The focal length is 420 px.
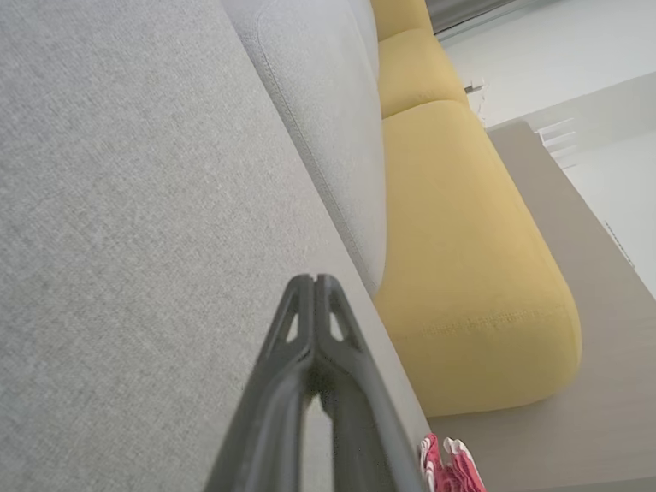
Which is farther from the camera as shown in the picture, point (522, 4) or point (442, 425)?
point (522, 4)

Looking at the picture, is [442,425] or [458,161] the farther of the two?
[458,161]

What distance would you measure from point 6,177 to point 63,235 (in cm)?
2.7

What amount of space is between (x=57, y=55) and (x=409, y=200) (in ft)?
3.348

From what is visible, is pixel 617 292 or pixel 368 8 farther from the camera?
pixel 368 8

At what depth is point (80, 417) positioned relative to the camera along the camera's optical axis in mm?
144

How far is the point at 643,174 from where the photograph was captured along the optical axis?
1.684m

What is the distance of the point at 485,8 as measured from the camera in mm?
3334

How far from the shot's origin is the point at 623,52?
1953mm

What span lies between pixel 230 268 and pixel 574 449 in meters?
0.892

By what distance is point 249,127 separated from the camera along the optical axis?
1.089 feet

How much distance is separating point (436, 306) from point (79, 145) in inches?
29.18

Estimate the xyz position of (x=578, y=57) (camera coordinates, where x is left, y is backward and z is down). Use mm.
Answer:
(-1239, -2088, -932)

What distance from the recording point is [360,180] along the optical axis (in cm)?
76.4

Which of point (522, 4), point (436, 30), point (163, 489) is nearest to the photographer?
point (163, 489)

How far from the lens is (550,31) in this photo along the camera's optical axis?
2.496 metres

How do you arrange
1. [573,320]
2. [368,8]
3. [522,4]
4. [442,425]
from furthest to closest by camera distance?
1. [522,4]
2. [368,8]
3. [442,425]
4. [573,320]

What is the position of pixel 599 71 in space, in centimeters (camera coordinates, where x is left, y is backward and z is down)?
(-122.1, -190.2, -78.7)

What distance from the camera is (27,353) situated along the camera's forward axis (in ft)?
0.434

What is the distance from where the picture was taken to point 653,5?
2220 mm

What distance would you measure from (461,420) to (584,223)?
0.732 metres

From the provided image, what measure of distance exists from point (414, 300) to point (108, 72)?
0.738 meters

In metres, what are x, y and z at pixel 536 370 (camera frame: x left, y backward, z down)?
(-0.404, -0.816, 0.241)
